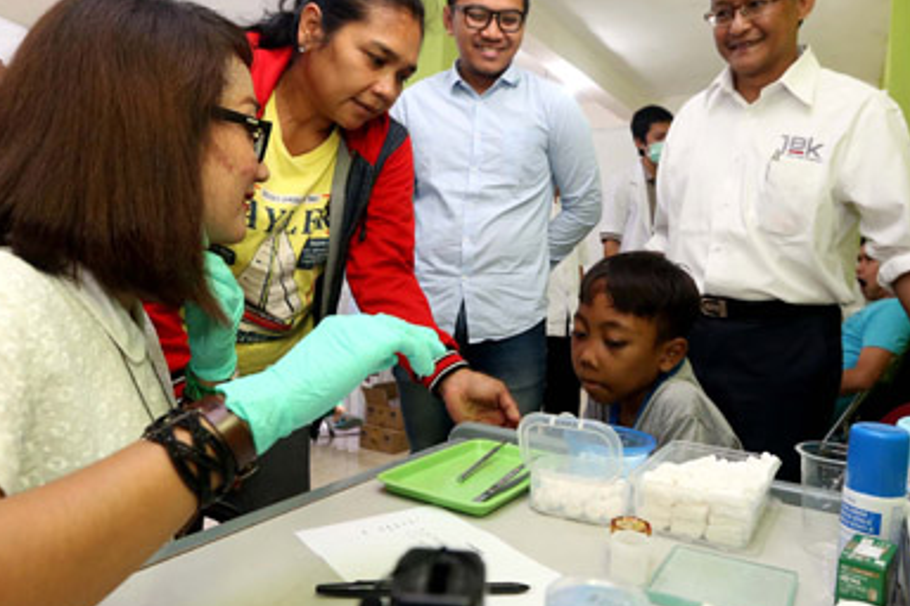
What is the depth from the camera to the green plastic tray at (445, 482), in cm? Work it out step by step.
Edge pixels: (386, 492), (518, 446)
Physical size parallel to the image plane ≈ 20.6 cm
Size in pixels = √((518 - 386)² + (492 - 446)²) = 140 px
Focal length ≈ 710 px
Depth = focal length × physical size / size in pixels = 710 × 20.6 / 140 = 104.5 cm
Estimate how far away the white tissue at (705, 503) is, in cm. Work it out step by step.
Edge pixels: (632, 496), (768, 496)
Physical size parallel to the image plane ≈ 16.9 cm
Size in pixels = 768 - 632 = 136 px
Depth = focal length × physical size / size in pixels = 710 × 16.9 / 136 = 88.2 cm
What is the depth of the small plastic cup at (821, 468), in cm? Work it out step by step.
Edge pixels: (823, 439), (823, 490)
Physical size parallel to the image plane ≈ 6.9 cm
Size in pixels = 490 - 439 = 51 px
Depth = focal length × physical size / size in pixels = 710 × 6.9 / 51 = 96.1 cm
